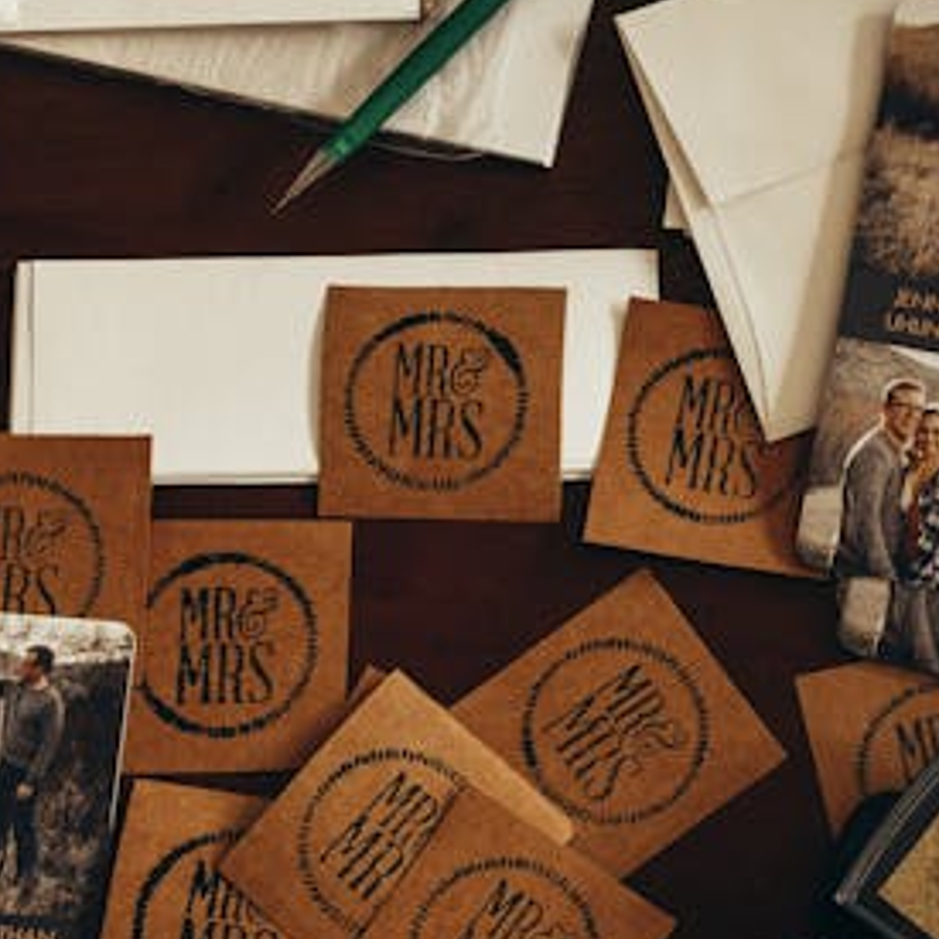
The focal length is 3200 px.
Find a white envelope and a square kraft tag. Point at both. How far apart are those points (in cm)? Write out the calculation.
White envelope: pixel (824, 56), depth ≈ 84.7 cm
Square kraft tag: pixel (370, 817), depth ≈ 81.6 cm
Offset in the image plane ≈ 22.8 cm
Depth offset = 84.7 - 81.6 = 3.1 cm
Straight-line distance = √(offset in the image plane² + depth offset²) = √(22.8² + 3.1²) = 23.0 cm
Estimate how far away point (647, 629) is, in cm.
82.5
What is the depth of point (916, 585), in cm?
82.4
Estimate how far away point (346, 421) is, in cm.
83.4
